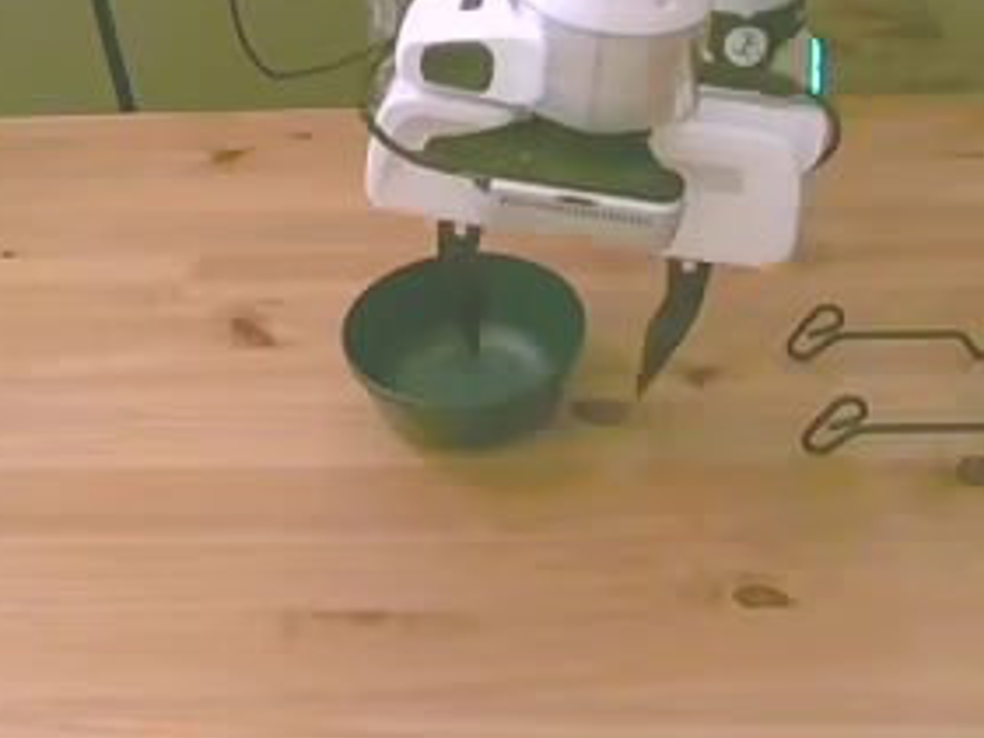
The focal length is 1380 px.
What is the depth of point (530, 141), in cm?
61.0
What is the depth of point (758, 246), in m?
0.621
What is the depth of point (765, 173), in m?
0.599
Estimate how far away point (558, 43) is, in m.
0.552
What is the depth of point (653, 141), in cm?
59.8
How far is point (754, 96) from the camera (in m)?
0.595
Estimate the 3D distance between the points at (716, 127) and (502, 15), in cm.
10.4
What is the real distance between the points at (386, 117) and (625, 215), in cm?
11.5
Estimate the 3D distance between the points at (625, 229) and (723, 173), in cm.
5.3
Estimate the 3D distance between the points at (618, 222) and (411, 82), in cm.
11.4
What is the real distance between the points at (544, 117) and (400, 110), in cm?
6.3
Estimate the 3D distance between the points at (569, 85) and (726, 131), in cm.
7.6
